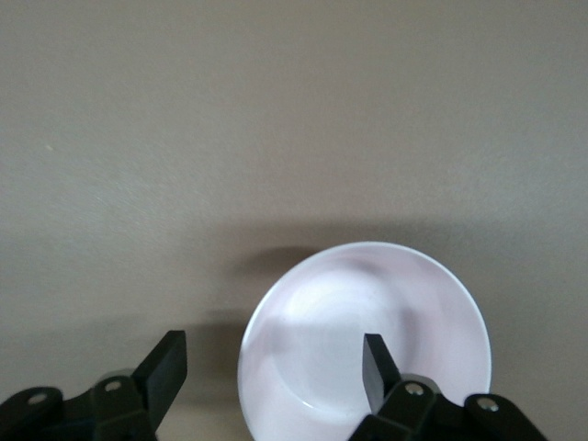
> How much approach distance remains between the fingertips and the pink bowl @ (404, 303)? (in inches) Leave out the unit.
1.7
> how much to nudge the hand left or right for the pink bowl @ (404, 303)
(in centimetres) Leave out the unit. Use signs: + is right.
7.2
